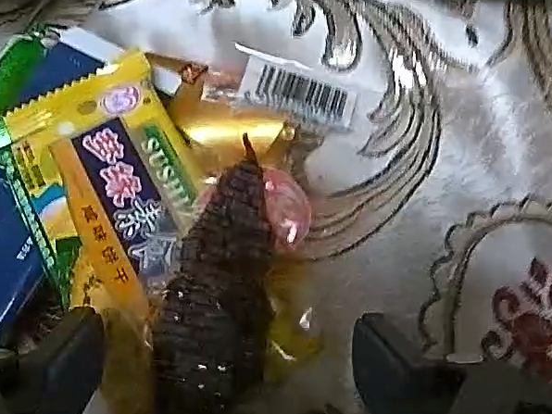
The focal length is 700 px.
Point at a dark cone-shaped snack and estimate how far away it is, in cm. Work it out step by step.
Position in the image: (212, 319)
Edges: (160, 305), (268, 322)
Apparent span = √((268 - 160)² + (322 - 305)²) = 109 px
True span ≈ 2.6 cm
Distance = focal length × true span / apparent span = 700 × 2.6 / 109 = 16.7 cm
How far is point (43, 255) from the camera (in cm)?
18.5
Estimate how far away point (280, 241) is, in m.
0.180
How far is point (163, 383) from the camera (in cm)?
15.8
